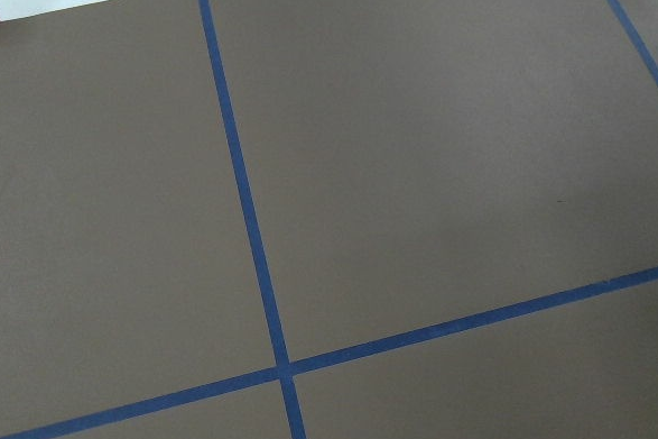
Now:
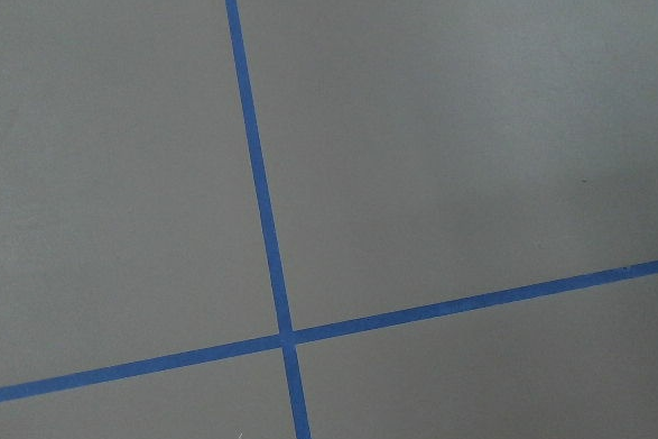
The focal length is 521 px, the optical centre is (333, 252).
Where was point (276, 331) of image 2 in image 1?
[273, 364]
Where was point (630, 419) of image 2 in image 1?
[623, 428]
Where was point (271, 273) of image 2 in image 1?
[266, 307]
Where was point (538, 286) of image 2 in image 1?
[524, 305]
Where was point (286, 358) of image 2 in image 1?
[284, 390]
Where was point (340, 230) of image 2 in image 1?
[329, 262]
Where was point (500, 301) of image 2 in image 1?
[488, 321]
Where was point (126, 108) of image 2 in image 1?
[119, 158]
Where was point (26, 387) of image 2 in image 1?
[30, 435]
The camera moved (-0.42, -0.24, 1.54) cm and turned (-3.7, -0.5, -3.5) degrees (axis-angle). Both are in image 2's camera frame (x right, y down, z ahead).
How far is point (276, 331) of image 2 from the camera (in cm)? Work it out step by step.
Same point in image 1: (273, 364)
Lens distortion: small
With the camera's turn undone = (273, 364) rotated by (3.7, 0.5, 3.5) degrees = (273, 325)
Parallax in y = 325 - 331 = -6 px, too small to triangulate
Depth ≈ 38.4 cm
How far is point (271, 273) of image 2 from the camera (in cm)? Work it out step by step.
Same point in image 1: (266, 307)
Lens distortion: small
With the camera's turn undone = (266, 307) rotated by (3.7, 0.5, 3.5) degrees = (269, 269)
Parallax in y = 269 - 273 = -4 px, too small to triangulate
Depth ≈ 39.7 cm
